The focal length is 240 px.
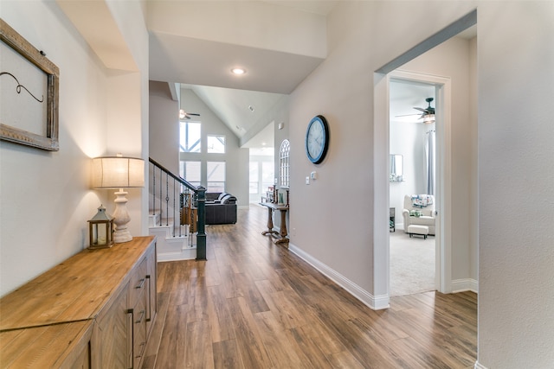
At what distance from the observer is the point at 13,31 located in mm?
1029

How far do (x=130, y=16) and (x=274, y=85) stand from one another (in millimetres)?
2333

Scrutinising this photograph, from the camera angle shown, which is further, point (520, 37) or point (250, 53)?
point (250, 53)

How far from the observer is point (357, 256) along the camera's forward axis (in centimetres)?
256

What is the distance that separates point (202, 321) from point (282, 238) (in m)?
2.93

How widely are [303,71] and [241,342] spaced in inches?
130

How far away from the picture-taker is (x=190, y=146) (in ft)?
35.6

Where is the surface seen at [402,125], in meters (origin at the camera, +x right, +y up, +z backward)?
(3.47, 1.62, -6.73)

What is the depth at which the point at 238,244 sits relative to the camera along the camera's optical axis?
16.0ft

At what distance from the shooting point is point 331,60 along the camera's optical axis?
9.87ft

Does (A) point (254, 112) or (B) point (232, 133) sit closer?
(A) point (254, 112)

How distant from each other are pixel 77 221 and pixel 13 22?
1119 mm

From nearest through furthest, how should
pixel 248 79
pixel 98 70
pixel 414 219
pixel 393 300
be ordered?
pixel 98 70
pixel 393 300
pixel 248 79
pixel 414 219

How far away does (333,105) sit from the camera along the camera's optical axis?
2.99 m

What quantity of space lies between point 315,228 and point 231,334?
1.86 m

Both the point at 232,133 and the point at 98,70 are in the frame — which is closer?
the point at 98,70

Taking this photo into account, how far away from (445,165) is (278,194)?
150 inches

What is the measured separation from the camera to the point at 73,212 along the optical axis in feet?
5.15

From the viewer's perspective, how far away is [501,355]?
1.31 metres

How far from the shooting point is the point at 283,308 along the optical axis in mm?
2373

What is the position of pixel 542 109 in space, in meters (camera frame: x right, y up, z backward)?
(1.27, 0.36, -1.16)

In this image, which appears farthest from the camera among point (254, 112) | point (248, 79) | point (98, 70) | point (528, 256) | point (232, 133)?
point (232, 133)

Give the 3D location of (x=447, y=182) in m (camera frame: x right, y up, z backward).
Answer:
(1.91, 0.02, -2.72)
